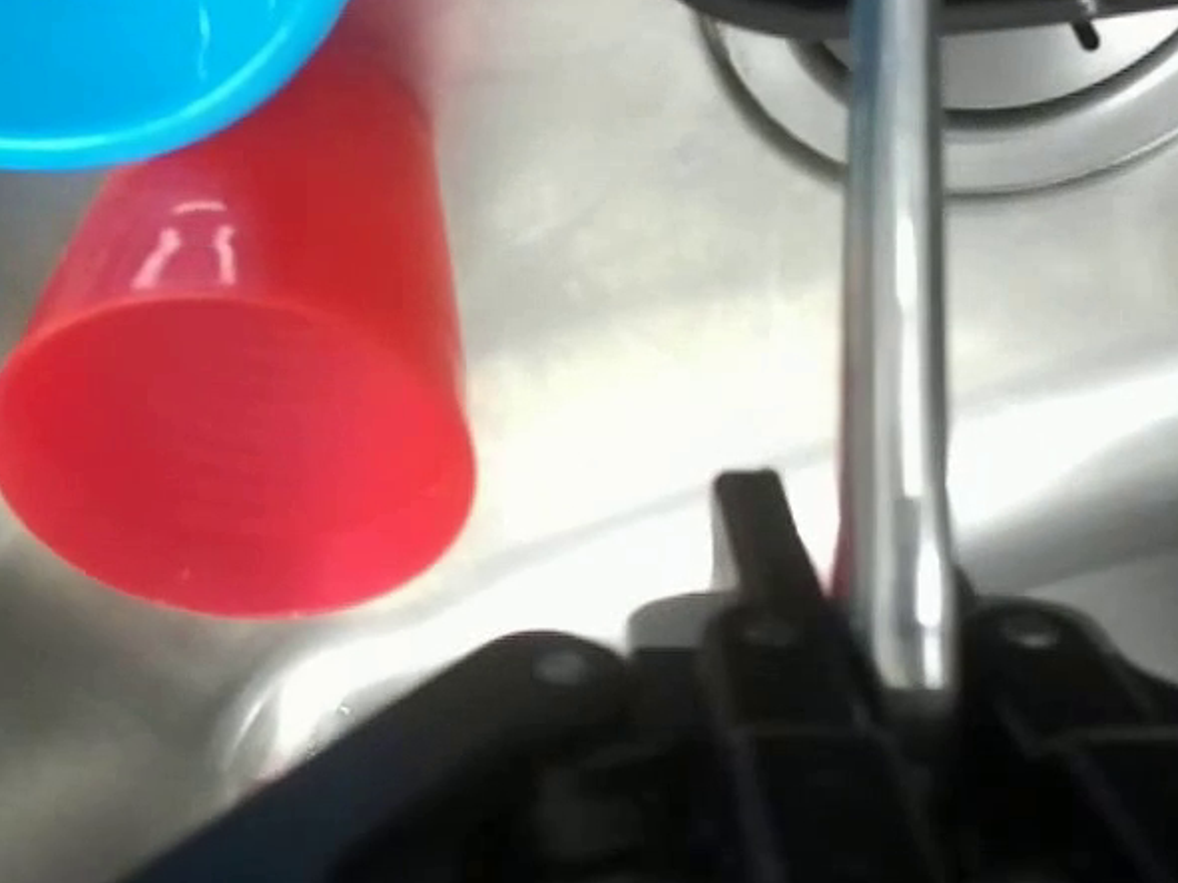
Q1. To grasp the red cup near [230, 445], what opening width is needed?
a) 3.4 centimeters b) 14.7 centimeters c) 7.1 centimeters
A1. c

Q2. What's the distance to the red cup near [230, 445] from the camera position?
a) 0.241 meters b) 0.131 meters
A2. a

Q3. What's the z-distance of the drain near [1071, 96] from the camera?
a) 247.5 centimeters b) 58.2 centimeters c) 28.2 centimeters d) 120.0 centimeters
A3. c

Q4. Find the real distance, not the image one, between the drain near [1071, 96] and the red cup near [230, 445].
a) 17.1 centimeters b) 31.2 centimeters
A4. a

